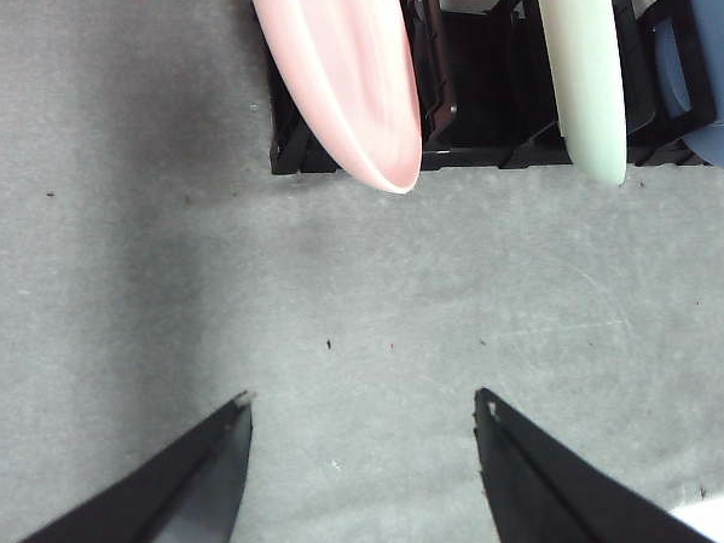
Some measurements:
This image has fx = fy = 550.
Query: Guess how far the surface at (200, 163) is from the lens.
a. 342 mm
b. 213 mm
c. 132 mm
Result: a.
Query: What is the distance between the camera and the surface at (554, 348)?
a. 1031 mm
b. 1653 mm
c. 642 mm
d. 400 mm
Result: d.
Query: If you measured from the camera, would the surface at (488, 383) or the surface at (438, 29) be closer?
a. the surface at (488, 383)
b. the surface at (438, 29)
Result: b.
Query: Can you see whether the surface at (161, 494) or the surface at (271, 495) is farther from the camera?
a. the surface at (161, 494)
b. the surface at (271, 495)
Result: b.
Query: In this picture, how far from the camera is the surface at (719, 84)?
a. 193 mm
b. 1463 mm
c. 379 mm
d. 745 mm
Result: c.
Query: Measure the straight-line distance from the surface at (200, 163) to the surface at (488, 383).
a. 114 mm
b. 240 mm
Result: b.
